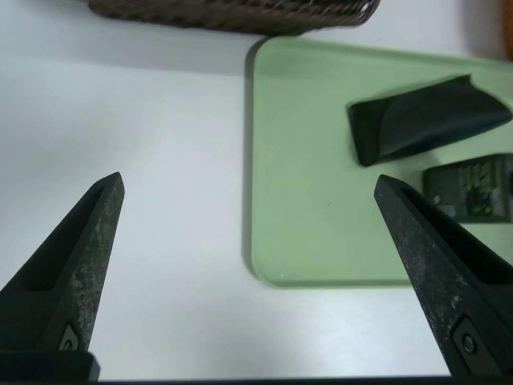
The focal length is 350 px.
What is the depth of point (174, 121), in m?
0.359
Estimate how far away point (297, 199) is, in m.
0.370
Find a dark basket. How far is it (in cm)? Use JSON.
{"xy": [293, 19], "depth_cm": 29.0}
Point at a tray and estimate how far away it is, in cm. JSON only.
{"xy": [321, 239], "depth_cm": 36.9}
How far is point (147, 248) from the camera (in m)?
0.343
